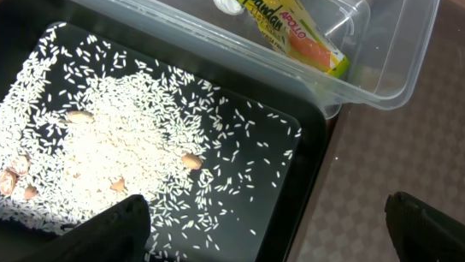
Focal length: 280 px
Query: the 3d offset from hand to the black tray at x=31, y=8 in hand frame
[centimetres] Just the number. Positive means left and up and forward.
Result: (+18.5, +4.9, +15.9)
